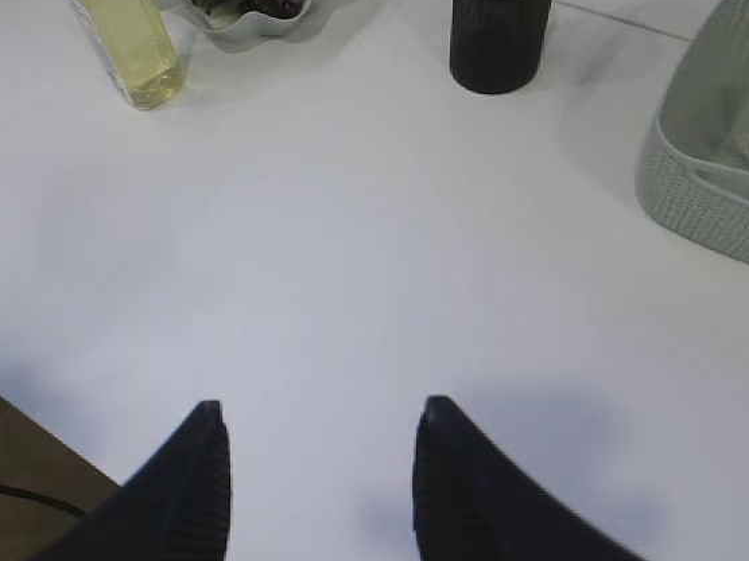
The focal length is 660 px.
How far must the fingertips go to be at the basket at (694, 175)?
about 39.9 centimetres
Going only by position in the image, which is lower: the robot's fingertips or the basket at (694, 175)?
the robot's fingertips
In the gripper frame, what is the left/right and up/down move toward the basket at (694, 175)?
24.7 centimetres to the right and 4.3 centimetres down
